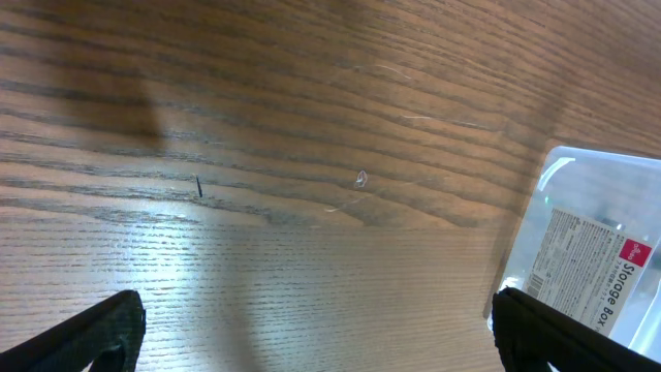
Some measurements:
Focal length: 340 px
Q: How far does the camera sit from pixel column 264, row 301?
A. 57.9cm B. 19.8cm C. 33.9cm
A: B
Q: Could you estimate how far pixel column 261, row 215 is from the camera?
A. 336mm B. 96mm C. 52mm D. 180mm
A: D
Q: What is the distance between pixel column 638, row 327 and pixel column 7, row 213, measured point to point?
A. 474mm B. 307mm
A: B
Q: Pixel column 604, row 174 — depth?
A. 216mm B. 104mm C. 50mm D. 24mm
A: A
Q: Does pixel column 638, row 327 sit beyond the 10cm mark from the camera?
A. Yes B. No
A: A
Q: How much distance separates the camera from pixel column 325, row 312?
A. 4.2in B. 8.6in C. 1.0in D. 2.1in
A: B
